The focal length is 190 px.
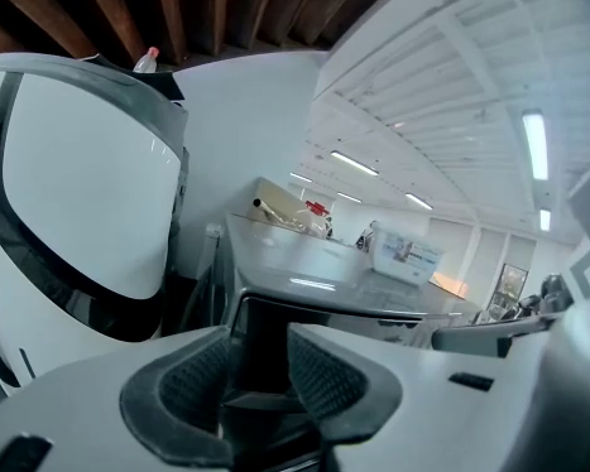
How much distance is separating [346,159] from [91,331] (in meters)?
4.45

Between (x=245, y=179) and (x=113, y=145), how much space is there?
4.407 feet

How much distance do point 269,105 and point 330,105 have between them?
4.297 ft

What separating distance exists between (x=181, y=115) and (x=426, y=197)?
581.9 centimetres

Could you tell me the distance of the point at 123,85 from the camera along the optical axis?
0.527 ft

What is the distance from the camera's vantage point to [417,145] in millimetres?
2816

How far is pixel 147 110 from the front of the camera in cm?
20.3

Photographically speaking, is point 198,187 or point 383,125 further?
point 383,125

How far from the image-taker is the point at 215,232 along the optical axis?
1.05 metres

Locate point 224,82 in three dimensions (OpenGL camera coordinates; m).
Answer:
(-0.484, 1.170, -1.139)

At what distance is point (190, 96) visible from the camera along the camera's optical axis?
3.482 feet

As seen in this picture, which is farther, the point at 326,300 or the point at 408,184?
the point at 408,184

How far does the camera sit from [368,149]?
342.9 cm

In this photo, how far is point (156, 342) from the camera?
0.207 feet

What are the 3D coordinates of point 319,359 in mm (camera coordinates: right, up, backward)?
(12, -55, -78)

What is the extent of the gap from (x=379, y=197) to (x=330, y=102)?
3.80 m

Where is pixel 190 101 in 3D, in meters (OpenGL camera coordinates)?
(-0.718, 0.994, -1.074)

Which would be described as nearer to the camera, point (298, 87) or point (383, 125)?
point (298, 87)

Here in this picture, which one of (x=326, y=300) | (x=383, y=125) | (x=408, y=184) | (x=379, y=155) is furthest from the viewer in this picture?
(x=408, y=184)

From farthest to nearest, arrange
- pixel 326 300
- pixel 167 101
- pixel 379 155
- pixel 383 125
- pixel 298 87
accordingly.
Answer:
pixel 379 155 → pixel 383 125 → pixel 298 87 → pixel 167 101 → pixel 326 300

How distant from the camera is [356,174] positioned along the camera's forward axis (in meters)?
4.61

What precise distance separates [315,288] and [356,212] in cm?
633.2

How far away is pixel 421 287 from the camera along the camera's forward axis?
38.6 cm
